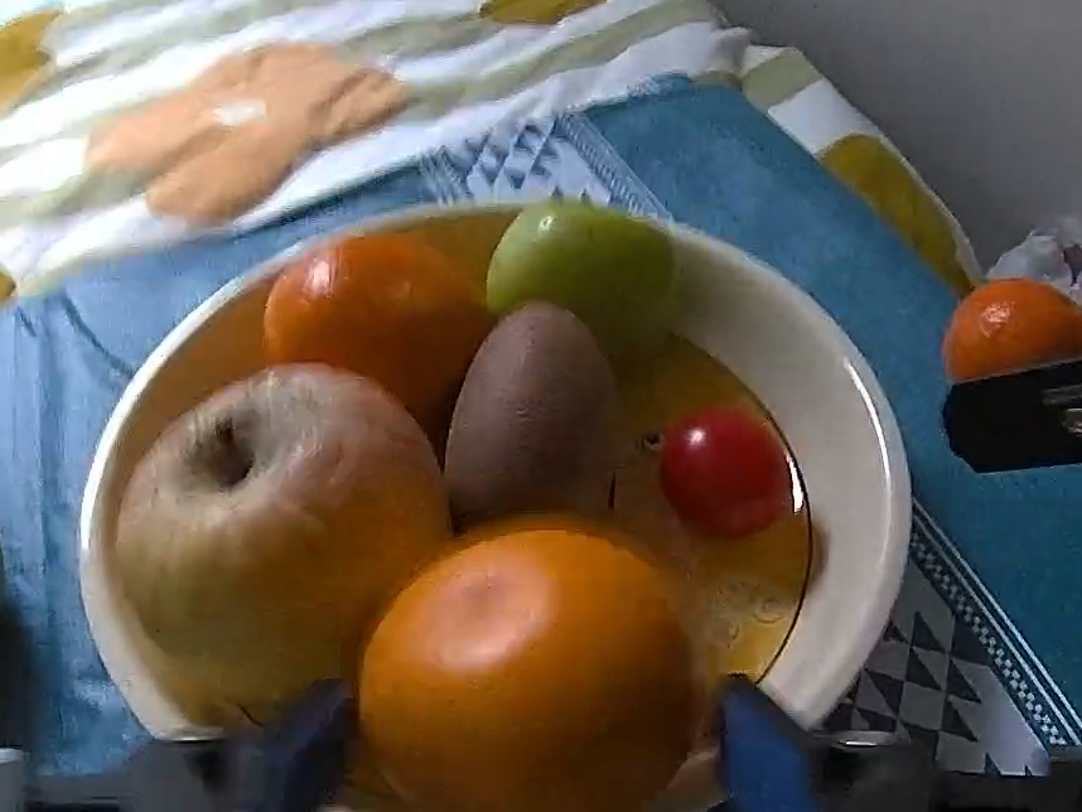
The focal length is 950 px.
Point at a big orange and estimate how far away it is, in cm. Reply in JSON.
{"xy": [529, 677], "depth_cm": 14.3}
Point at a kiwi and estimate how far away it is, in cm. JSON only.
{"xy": [529, 417], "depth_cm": 20.9}
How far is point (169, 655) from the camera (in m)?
0.180
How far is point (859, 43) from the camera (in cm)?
91.2
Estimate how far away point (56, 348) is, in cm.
31.1
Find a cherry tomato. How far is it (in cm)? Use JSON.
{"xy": [723, 472], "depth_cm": 22.4}
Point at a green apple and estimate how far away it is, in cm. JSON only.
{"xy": [583, 274], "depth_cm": 24.2}
